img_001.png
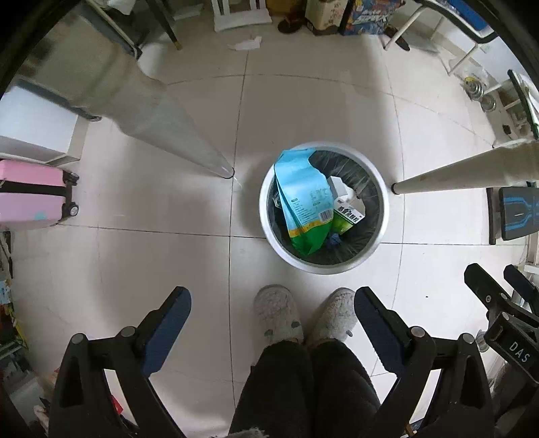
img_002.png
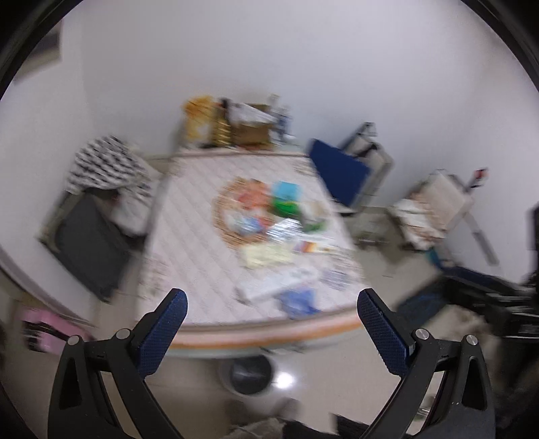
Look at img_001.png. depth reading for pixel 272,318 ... 14.9 inches
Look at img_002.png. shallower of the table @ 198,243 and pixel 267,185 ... the table @ 198,243
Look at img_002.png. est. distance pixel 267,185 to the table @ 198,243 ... 14.7 inches
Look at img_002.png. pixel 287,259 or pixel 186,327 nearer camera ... pixel 186,327
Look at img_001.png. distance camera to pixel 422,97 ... 14.1 inches
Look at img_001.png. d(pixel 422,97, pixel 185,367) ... 39.0 inches
